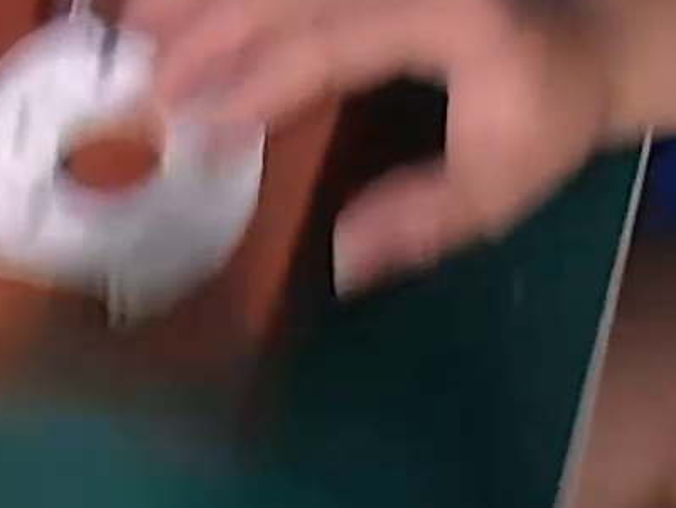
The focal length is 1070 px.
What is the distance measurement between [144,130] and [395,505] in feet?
0.50

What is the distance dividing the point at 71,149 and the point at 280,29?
0.196 ft

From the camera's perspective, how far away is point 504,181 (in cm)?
25.7

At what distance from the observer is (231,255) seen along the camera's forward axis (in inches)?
9.86

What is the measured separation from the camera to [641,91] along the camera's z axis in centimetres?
29.5

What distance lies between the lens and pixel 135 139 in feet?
0.87

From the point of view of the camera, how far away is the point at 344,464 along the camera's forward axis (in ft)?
1.13

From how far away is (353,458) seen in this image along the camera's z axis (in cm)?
34.5

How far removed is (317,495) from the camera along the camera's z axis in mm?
345

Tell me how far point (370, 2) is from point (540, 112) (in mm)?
50

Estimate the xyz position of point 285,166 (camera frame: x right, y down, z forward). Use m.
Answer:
(-0.012, -0.020, 0.249)

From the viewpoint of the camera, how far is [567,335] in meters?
0.34

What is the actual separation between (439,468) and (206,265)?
133mm

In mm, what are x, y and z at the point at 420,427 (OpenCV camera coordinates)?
(27, 55, 345)

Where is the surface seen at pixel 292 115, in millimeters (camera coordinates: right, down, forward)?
(-10, -32, 247)

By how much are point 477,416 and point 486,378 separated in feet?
0.04

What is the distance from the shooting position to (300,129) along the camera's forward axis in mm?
247

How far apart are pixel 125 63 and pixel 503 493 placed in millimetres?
182
